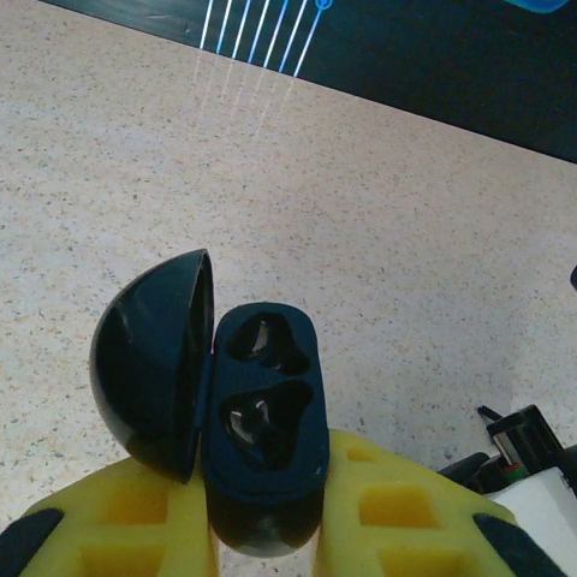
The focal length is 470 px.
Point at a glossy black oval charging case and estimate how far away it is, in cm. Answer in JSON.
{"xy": [248, 393], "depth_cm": 8.0}
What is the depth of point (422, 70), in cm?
53.9
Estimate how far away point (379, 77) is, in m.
0.55
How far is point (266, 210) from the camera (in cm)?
39.8
